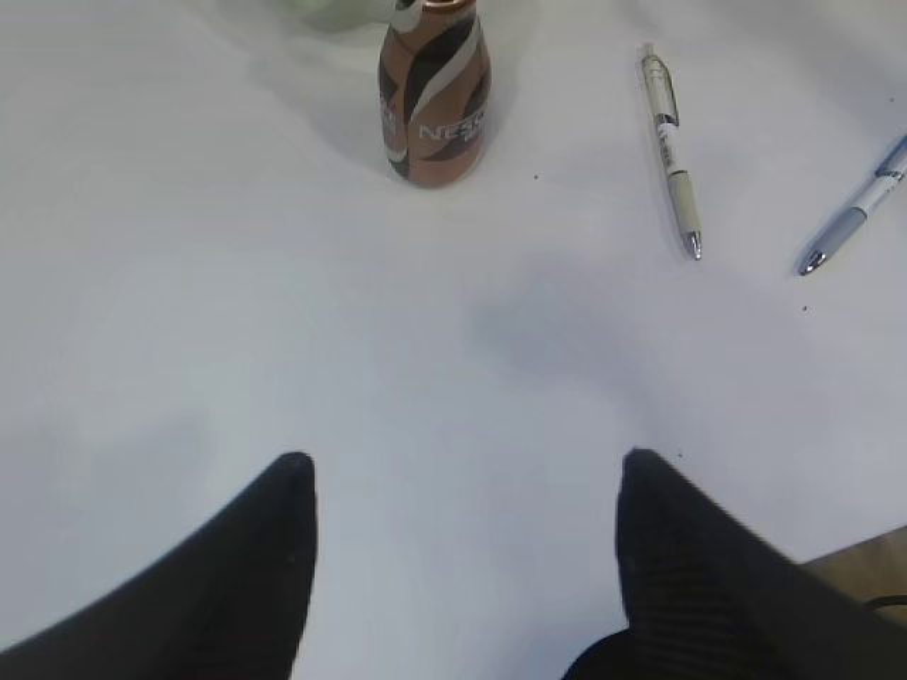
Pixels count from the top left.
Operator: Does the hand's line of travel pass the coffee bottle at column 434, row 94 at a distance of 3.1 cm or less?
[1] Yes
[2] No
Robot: 2
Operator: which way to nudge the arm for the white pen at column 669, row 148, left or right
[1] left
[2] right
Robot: 2
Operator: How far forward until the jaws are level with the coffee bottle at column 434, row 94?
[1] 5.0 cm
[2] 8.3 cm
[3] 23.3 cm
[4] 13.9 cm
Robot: 3
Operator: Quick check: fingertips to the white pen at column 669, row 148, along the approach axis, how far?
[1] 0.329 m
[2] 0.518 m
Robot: 1
